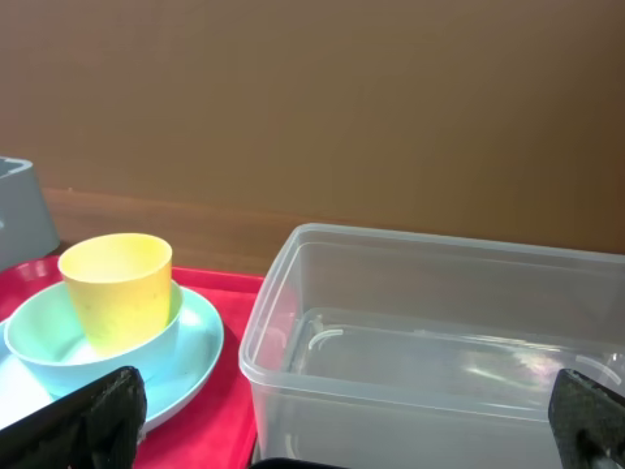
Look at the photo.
pale dish (x, y) ... x=47, y=345
lens-to-point at x=412, y=370 distance ... 347 millimeters
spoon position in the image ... can't see any spoon
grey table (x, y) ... not in frame
